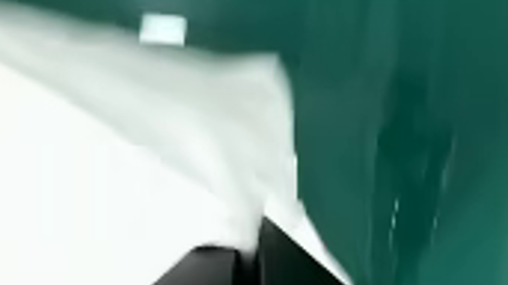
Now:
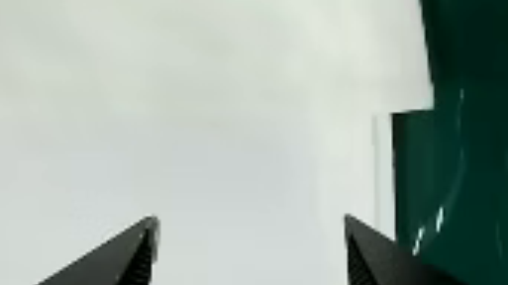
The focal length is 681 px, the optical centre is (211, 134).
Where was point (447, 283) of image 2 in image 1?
on the gripper
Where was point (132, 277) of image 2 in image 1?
on the gripper
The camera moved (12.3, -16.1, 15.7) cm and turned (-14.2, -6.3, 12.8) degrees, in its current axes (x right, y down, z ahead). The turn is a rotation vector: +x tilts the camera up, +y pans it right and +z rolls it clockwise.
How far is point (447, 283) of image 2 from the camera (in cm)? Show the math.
Same point in image 1: it moves with the camera, so can't triangulate
Depth ≈ 13.0 cm
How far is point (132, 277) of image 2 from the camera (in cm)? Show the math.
Same point in image 1: it moves with the camera, so can't triangulate
Depth ≈ 14.3 cm
